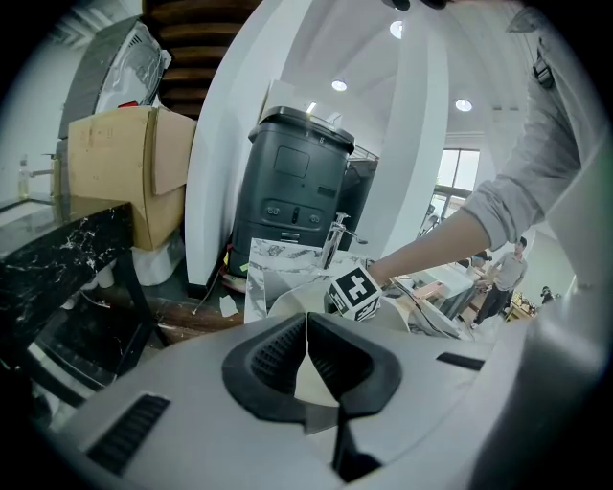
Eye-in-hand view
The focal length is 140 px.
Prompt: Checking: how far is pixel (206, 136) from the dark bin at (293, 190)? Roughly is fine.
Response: The distance separating pixel (206, 136) and the dark bin at (293, 190) is roughly 46 centimetres.

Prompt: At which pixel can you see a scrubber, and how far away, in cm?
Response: This image doesn't seem to have a scrubber in it.

